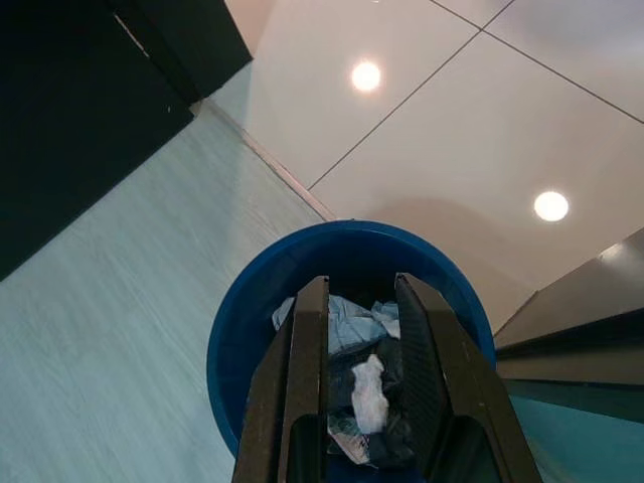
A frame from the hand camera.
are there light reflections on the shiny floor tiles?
Yes, bright round reflections show on the tiles.
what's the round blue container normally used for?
holding trash
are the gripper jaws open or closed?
open
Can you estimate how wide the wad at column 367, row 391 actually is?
35 mm
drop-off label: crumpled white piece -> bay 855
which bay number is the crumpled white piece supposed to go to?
It goes to bay 855.
